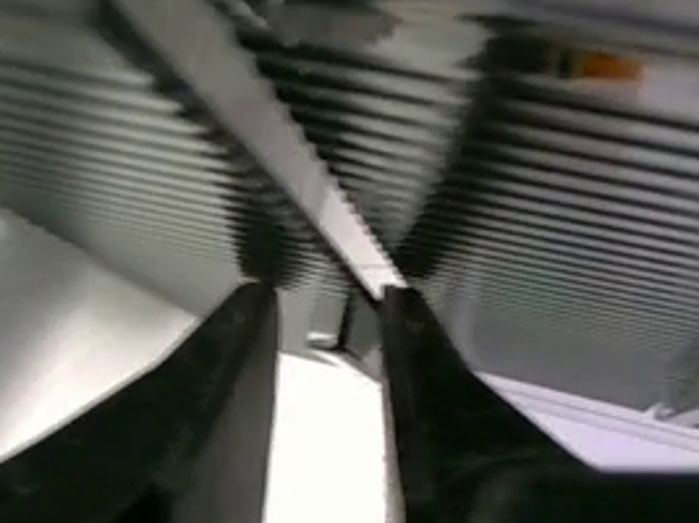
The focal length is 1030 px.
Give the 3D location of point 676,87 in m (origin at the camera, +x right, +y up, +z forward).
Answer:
(0.020, 0.011, 0.062)

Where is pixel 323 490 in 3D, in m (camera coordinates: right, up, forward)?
(-0.010, -0.091, 0.417)

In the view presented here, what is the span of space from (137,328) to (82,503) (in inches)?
5.28

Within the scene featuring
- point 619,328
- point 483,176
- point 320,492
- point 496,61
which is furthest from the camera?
point 320,492

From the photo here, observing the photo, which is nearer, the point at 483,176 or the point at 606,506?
the point at 606,506

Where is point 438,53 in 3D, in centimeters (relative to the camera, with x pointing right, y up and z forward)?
(0.6, 1.4, 6.6)

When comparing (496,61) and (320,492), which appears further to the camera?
(320,492)

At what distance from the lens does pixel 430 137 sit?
83 millimetres

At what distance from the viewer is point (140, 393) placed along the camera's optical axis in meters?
0.102

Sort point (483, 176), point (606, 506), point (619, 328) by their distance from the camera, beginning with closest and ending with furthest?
point (606, 506) → point (483, 176) → point (619, 328)

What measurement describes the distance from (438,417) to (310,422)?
0.274m

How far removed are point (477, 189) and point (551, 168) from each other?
0.011 meters

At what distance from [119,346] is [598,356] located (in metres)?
0.091

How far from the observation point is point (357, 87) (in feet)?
0.253

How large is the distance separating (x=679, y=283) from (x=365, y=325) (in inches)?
2.36

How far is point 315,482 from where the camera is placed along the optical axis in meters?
0.396

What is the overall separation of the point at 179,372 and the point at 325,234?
0.99 inches

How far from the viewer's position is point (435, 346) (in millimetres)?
116

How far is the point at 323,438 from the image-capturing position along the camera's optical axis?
391 mm

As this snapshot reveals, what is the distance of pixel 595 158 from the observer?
79mm

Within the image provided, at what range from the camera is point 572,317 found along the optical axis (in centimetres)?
14.0

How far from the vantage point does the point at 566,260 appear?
111mm
